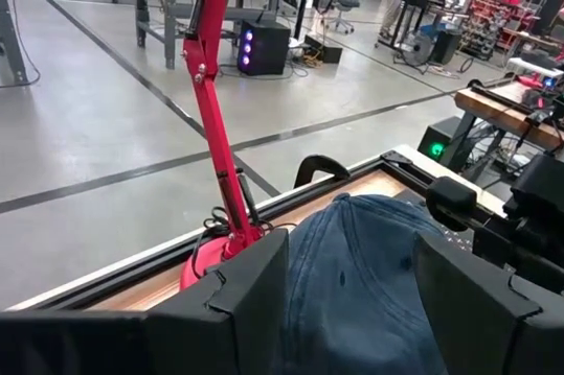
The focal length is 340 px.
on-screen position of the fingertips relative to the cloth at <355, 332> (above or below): Above.
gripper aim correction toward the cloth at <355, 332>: Right by 0 inches and down by 3 inches.
